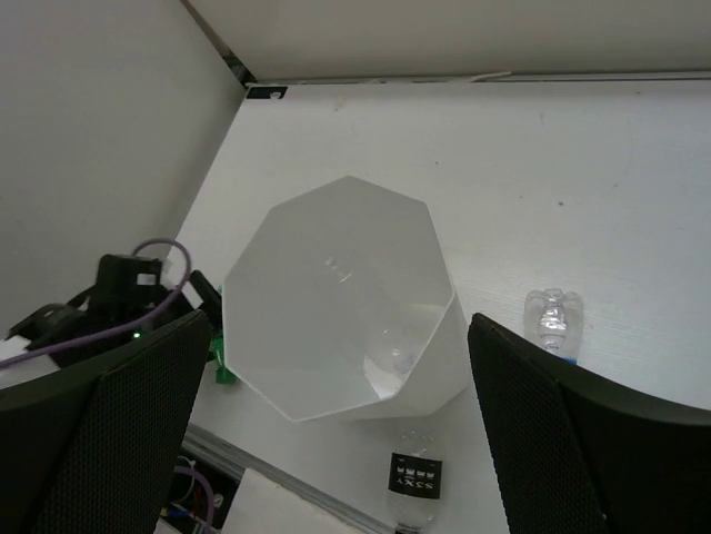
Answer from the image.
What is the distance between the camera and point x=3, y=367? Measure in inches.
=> 16.4
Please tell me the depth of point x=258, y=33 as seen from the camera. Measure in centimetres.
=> 85.8
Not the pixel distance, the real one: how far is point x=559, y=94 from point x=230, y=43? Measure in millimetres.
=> 668
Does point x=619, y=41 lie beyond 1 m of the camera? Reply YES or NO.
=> NO
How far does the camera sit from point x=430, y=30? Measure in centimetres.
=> 70.6
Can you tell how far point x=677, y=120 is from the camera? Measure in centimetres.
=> 58.4
